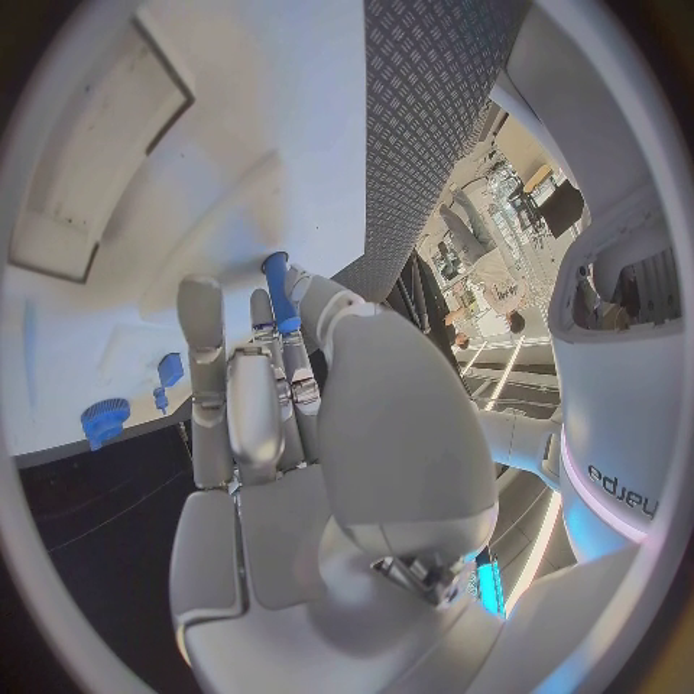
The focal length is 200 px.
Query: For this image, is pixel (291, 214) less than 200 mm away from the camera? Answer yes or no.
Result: yes
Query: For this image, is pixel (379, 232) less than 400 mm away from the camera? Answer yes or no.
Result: yes
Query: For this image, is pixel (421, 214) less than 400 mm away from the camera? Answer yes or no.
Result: yes
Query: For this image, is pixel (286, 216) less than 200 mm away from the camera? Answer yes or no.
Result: yes
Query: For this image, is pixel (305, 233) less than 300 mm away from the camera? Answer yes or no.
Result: yes
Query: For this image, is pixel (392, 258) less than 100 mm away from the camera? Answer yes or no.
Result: no
